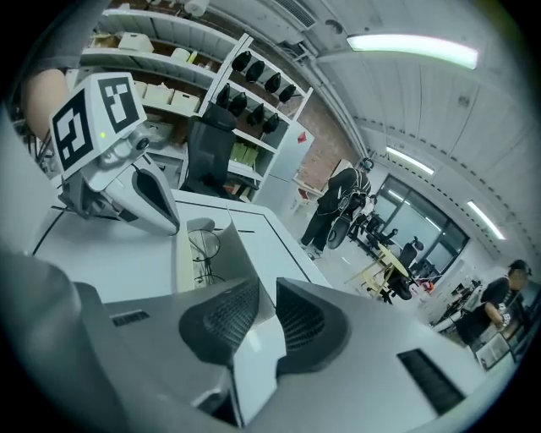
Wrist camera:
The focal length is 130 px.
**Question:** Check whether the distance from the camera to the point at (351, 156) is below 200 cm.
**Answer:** Nope.

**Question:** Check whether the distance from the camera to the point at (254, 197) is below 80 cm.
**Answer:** Nope.

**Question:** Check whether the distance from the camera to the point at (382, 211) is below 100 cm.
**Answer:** Nope.

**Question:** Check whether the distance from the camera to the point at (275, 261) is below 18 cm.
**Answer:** Nope.

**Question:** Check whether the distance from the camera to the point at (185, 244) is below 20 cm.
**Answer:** Yep.

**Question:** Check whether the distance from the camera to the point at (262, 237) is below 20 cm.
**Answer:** Nope.

